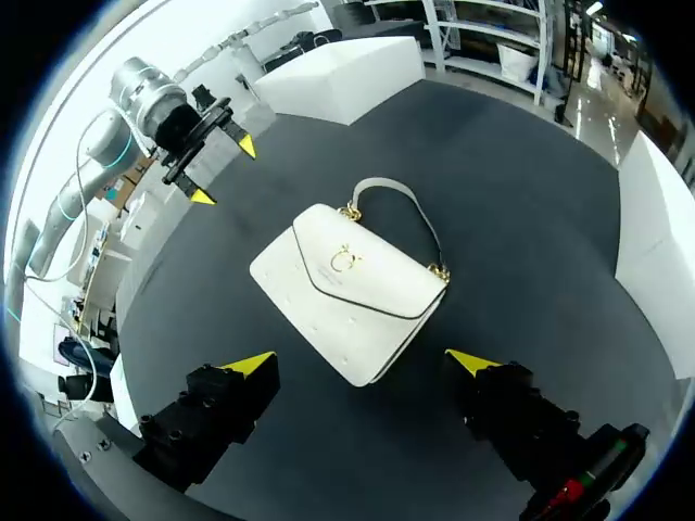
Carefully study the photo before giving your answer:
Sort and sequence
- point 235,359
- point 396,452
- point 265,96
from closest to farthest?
point 396,452
point 235,359
point 265,96

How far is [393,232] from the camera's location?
30.1 centimetres

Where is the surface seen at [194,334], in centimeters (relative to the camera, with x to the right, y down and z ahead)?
(-30.0, 12.0, 32.8)

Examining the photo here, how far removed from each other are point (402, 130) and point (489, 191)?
0.696ft

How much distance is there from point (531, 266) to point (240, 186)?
0.57m

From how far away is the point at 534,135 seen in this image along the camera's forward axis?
1.005ft

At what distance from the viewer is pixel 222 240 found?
39.6 cm

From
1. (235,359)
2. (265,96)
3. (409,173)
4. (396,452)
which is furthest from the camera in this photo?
(265,96)

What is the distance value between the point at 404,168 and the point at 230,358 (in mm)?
404

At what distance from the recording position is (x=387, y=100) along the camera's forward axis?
44.9cm

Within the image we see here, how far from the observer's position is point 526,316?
0.703 ft

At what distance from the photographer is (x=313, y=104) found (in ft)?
1.42

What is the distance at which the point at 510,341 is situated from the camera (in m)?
0.21

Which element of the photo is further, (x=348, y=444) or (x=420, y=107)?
(x=420, y=107)

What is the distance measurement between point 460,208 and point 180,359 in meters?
0.55

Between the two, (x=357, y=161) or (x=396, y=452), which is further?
(x=357, y=161)

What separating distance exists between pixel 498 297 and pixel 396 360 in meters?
0.14

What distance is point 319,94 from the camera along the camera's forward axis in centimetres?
38.4

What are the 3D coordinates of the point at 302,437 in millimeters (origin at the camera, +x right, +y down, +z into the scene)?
(-71, 211, 223)

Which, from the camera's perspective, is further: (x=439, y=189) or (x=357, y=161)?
(x=357, y=161)

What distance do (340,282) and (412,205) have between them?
161 mm

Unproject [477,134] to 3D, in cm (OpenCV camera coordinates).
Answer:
(22.3, -25.6, 33.8)

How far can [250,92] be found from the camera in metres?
1.82
